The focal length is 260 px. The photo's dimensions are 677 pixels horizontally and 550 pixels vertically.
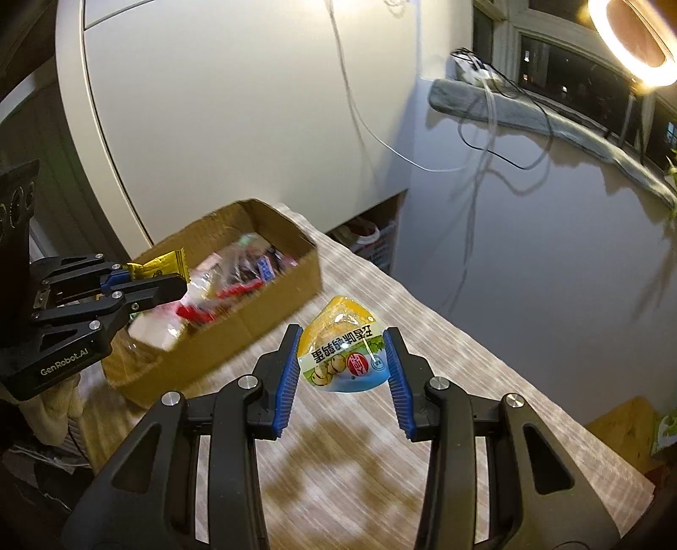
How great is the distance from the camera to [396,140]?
0.56 metres

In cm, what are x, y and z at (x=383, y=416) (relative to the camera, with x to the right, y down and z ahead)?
(3.6, 12.8, 19.4)

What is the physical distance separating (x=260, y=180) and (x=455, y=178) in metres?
0.45

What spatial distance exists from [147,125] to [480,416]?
15.77 inches

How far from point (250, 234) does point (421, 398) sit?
34.5 cm

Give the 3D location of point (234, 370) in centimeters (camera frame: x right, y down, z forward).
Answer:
(-10.4, 10.2, 22.8)

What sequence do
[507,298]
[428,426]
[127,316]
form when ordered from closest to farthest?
[428,426] < [127,316] < [507,298]

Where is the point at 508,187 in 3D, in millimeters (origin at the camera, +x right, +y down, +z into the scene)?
(365, -173, 462)

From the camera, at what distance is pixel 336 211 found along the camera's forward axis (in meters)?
0.57

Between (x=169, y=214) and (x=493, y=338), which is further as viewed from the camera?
(x=493, y=338)

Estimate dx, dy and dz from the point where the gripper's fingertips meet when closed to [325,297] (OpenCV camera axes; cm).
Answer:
(-1.8, -0.2, 16.0)

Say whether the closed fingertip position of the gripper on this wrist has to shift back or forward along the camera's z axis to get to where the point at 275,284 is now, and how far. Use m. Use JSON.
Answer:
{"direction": "forward", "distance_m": 0.097}

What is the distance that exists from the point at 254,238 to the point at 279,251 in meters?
0.05

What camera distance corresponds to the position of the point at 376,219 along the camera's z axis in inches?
30.49

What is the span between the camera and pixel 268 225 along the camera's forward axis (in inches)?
13.35

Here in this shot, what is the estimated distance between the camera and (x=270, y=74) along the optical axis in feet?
0.97

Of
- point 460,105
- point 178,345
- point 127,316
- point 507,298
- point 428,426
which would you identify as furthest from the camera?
point 507,298

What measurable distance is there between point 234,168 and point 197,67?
17.1 centimetres

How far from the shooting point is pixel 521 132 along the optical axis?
0.37 m

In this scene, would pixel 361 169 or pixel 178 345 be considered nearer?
pixel 178 345

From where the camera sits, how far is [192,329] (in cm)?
22.5

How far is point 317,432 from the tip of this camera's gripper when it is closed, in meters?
0.12

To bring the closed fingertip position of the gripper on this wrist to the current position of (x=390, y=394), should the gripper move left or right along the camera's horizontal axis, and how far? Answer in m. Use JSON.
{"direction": "right", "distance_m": 0.043}

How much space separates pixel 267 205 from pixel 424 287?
0.68 m

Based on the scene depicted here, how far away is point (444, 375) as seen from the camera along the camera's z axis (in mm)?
215

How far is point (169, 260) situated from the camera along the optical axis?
0.14 metres

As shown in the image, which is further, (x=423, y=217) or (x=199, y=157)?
(x=423, y=217)
